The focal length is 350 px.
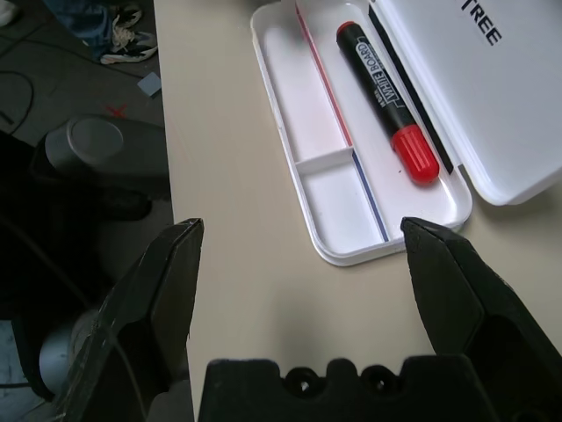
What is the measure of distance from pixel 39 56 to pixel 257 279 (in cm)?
165.0

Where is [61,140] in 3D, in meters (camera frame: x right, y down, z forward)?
(-0.237, -0.078, 0.380)

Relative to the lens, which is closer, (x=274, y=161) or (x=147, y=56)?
(x=274, y=161)

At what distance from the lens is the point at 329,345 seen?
17.5 cm

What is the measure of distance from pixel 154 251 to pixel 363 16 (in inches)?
9.24

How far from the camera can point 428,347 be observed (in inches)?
6.62

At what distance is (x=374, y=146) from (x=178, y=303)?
159mm

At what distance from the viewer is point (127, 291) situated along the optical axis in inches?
3.18

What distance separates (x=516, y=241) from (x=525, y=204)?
0.081ft

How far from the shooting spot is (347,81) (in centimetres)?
23.0

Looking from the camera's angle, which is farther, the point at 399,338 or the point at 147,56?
the point at 147,56

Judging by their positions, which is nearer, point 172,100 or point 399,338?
point 399,338

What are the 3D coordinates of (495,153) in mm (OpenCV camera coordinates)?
(109, -29, 169)

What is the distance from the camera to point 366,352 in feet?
0.561

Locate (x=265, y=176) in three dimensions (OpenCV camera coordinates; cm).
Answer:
(-0.6, -2.2, 21.7)

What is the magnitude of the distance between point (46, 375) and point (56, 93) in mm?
1291

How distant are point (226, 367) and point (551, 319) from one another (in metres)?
0.174

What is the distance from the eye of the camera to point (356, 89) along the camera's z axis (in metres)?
0.227

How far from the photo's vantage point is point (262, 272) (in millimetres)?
195

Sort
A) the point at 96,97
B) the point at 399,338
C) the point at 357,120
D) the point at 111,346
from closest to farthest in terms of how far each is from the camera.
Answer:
the point at 111,346, the point at 399,338, the point at 357,120, the point at 96,97

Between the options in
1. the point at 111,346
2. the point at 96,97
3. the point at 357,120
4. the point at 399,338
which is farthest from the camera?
the point at 96,97

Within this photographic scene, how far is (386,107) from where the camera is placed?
0.676 ft

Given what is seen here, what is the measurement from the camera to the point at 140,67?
1.270 meters
